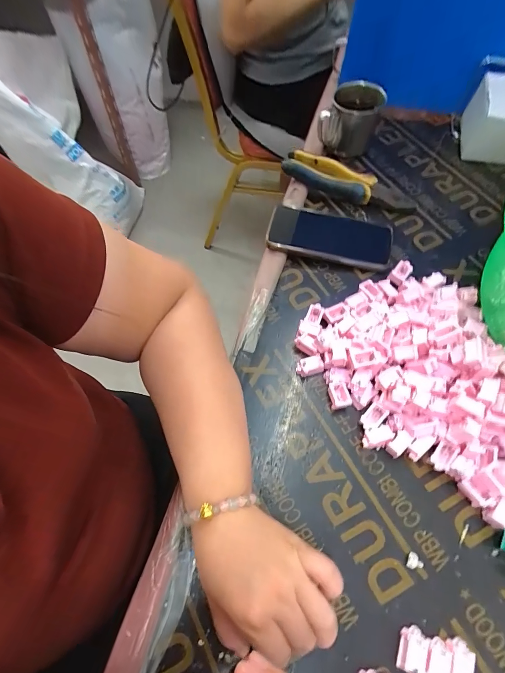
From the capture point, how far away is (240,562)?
21.6 centimetres

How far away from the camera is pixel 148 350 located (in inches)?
12.11

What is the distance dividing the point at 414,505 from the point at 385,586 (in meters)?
0.08

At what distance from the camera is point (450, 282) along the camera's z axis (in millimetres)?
420

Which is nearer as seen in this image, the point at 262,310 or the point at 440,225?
the point at 262,310

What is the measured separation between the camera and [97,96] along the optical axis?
1362 mm

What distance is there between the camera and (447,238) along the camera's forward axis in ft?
1.59

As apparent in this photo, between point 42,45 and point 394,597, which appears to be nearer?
point 394,597

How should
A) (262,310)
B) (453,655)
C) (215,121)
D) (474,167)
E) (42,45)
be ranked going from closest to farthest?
(453,655), (262,310), (474,167), (215,121), (42,45)

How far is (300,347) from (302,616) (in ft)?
0.84

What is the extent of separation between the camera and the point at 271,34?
853mm

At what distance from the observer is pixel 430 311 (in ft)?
1.24

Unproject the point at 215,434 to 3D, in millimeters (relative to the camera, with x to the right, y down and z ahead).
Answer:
(-35, 95, 280)

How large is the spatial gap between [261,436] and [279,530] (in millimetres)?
100

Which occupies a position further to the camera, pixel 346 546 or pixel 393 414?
pixel 393 414

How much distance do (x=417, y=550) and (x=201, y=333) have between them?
0.945ft

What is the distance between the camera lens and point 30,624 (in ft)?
0.63

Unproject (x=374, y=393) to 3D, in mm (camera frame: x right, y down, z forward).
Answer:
(131, 67, 345)

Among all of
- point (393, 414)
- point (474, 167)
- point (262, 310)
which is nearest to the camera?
point (393, 414)

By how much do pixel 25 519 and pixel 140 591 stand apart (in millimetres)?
129

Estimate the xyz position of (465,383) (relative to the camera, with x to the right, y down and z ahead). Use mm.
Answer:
(207, 52, 321)

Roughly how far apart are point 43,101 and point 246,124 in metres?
0.76

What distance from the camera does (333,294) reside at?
43.2 cm
